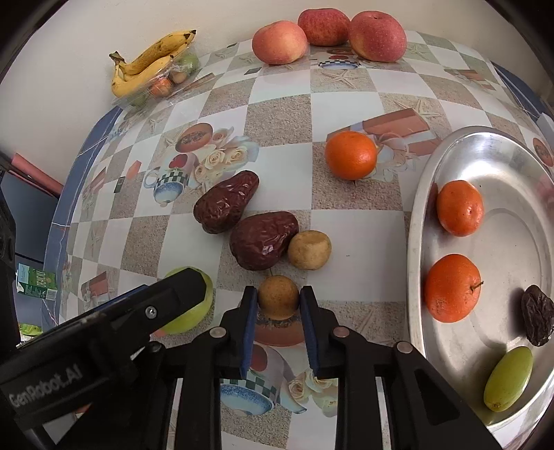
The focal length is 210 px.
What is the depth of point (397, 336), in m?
0.105
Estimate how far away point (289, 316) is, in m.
0.122
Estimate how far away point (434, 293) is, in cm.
8.6
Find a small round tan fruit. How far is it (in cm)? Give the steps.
Pixel: (308, 247)
Opposite edges: (287, 250), (331, 250)
Size in the image = 331 − 287 = 44 px
Actual size ≈ 2.5 cm
Distance from the camera = focal length × actual size ÷ size in the image = 210 × 2.5 ÷ 44 = 11.9 cm
